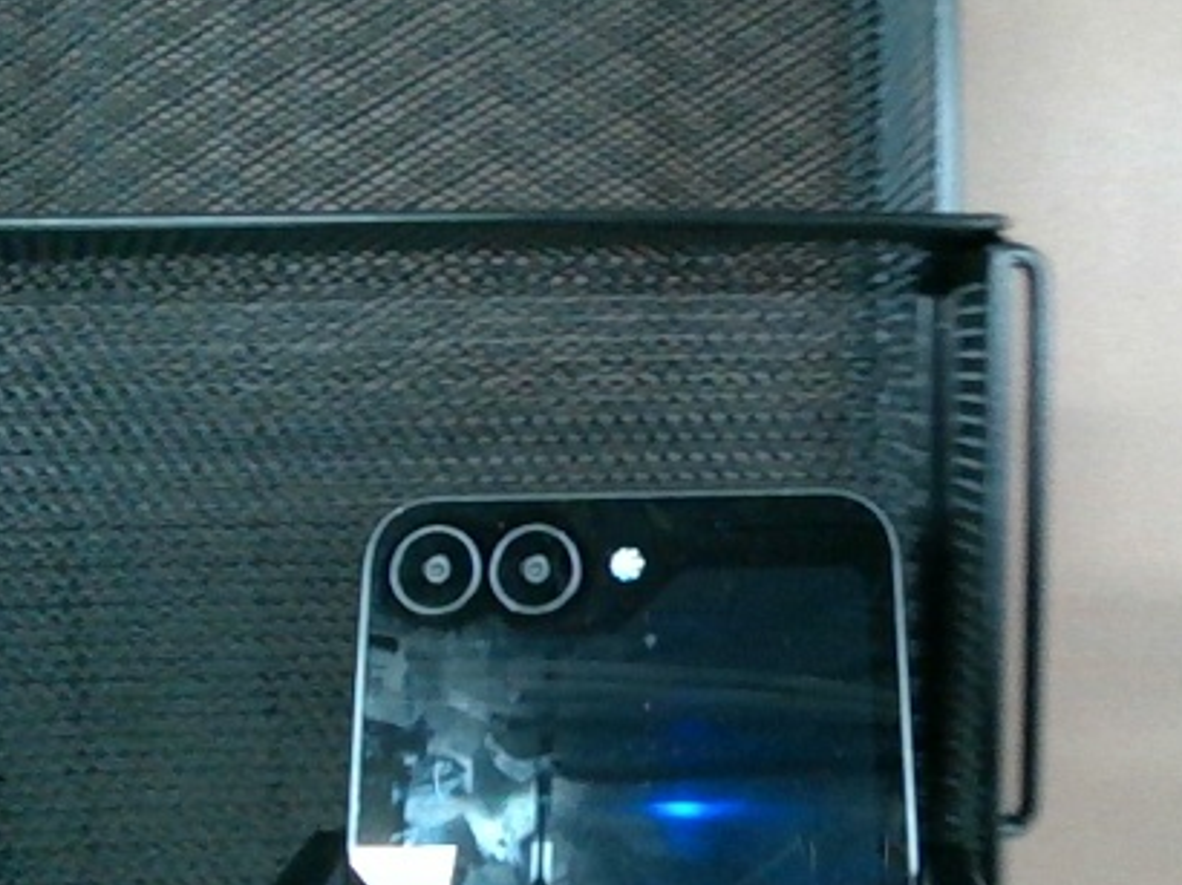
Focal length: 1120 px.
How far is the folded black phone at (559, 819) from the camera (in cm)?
14.7
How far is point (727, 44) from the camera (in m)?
0.283
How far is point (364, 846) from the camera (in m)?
0.144
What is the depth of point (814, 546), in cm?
15.2
